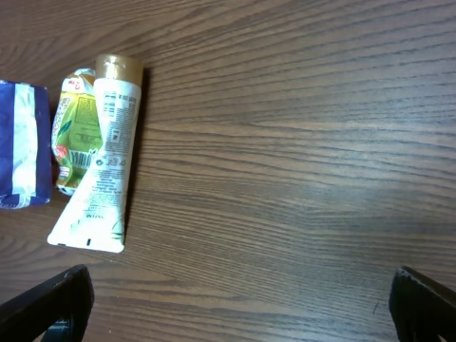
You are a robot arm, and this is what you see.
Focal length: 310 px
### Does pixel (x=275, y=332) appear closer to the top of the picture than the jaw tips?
no

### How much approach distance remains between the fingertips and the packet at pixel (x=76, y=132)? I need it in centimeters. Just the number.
25.1

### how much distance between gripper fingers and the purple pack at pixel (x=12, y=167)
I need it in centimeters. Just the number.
32.3

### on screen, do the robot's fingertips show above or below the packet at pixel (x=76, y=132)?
below

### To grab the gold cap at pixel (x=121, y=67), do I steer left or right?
left

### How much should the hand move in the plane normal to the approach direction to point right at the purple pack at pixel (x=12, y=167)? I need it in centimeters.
23.5 left / 5.8 down

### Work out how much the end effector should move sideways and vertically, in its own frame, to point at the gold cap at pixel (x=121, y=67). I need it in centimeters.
12.1 left / 3.6 up

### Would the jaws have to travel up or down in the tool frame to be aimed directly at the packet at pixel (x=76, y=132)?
down

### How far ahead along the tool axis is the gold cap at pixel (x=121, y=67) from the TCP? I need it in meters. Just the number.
0.252

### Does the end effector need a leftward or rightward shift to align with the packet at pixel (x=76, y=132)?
left

